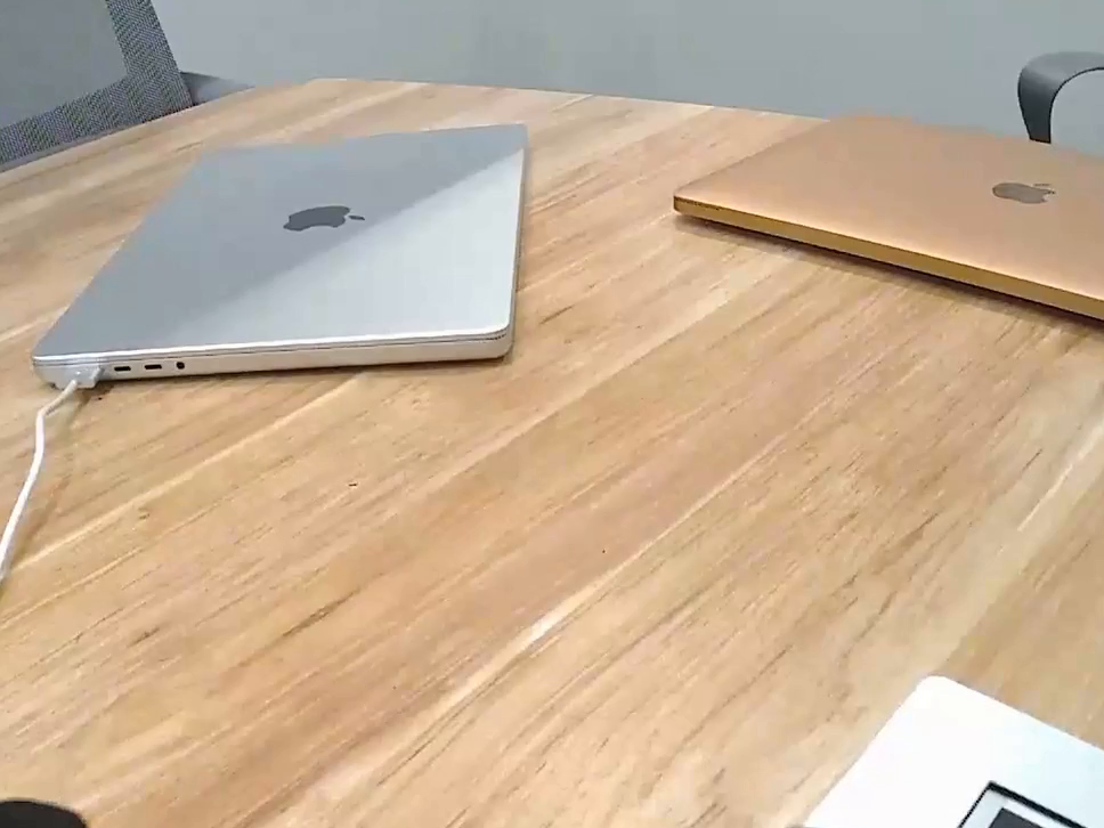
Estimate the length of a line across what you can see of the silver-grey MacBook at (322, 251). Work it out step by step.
Physical size ≈ 21.9 cm
Edge pixels: (105, 265), (517, 240)
Apparent size = √((517 − 105)² + (265 − 240)²) = 413 px
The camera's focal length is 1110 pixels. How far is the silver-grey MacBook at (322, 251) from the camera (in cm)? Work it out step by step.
Distance = focal length × physical size ÷ apparent size = 1110 × 21.9 ÷ 413 = 58.9 cm
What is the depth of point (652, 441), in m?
0.418
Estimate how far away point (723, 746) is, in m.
0.293
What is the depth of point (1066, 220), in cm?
51.3
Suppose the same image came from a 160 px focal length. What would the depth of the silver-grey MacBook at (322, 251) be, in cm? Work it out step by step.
Distance = focal length × physical size ÷ apparent size = 160 × 21.9 ÷ 413 = 8.5 cm
